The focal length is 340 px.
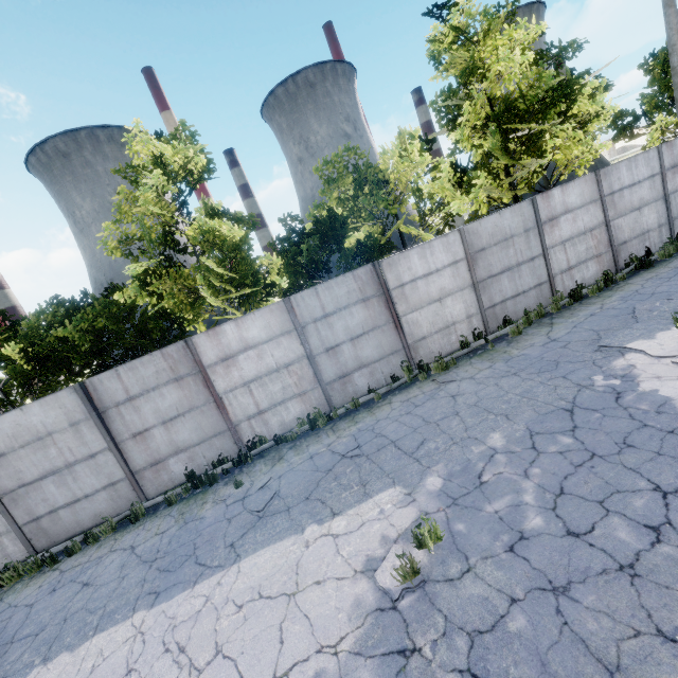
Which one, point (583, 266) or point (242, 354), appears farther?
point (583, 266)

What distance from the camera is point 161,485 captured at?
951cm

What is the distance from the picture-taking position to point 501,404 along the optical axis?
24.3 feet

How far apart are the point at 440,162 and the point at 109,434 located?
17.5m

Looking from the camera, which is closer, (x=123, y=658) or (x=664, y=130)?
(x=123, y=658)

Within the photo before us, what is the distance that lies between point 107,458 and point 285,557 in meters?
6.37

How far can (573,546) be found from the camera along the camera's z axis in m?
4.04

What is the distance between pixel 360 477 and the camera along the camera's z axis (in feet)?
22.5

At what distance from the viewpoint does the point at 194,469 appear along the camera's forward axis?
31.7 ft

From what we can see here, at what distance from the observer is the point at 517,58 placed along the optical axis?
11750 millimetres

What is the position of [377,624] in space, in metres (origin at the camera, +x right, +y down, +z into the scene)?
(0.46, 3.41, 4.05)

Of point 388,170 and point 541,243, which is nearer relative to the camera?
point 541,243

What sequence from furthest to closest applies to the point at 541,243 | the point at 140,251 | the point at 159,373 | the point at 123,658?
the point at 541,243 → the point at 140,251 → the point at 159,373 → the point at 123,658

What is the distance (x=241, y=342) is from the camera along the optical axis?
31.7 feet

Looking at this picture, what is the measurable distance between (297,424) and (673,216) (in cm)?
1594

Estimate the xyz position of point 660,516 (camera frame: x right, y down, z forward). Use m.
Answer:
(3.78, 2.08, 3.98)

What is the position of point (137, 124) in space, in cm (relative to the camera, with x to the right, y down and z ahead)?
(-656, -698, 1102)

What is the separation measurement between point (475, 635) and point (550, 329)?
8784 mm

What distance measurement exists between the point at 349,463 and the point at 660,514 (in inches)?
198

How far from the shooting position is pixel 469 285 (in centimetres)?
1095

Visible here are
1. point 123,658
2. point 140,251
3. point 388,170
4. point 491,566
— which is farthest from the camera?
point 388,170

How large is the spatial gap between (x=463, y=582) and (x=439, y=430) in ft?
11.3

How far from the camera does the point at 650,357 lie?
6.94m
